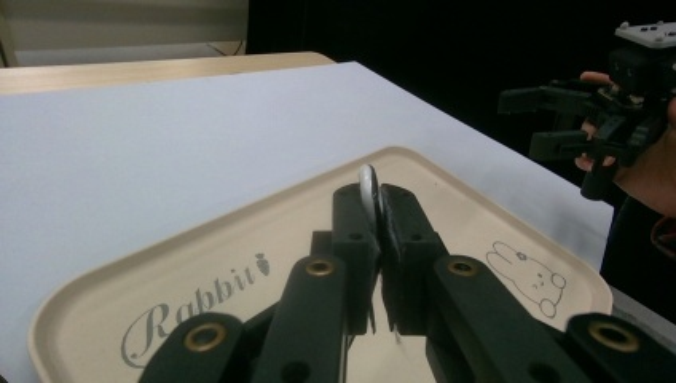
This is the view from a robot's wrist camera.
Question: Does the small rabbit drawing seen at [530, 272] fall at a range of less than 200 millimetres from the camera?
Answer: no

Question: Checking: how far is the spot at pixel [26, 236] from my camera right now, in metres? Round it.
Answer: It's 0.21 metres away.

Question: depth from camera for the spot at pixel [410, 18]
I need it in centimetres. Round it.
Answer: The depth is 109 centimetres.

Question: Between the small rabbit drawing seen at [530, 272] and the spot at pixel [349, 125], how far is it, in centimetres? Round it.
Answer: It's about 26 centimetres.

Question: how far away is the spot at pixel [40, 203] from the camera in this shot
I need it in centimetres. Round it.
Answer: Estimated at 23 centimetres.

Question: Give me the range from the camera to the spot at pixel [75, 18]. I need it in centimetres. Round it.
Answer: About 115 centimetres.

